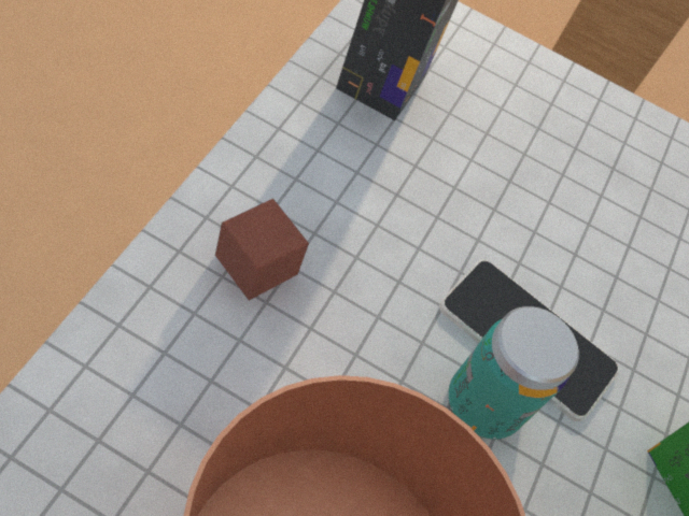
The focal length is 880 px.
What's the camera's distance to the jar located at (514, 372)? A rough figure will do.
59 cm
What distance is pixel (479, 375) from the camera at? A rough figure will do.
62 cm
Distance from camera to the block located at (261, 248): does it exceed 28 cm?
Yes
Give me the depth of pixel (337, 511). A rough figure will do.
61 cm
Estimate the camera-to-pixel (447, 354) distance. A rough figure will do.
70 cm
